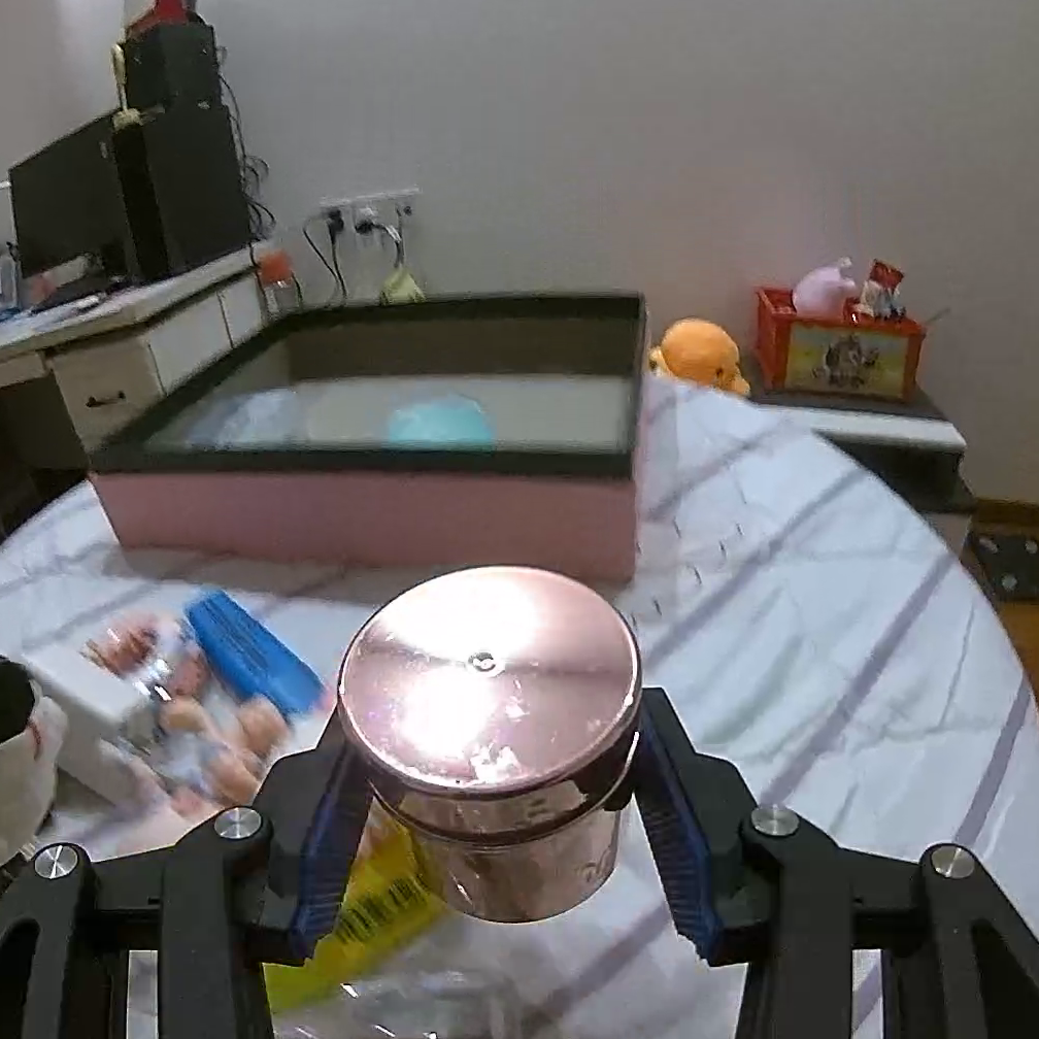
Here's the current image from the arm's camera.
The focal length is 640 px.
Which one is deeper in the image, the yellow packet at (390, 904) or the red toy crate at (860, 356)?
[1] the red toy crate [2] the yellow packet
1
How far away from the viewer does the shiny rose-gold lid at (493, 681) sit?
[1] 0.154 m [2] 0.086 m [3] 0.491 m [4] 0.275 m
2
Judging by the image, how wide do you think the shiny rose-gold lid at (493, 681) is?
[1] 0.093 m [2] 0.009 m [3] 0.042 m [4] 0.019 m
3
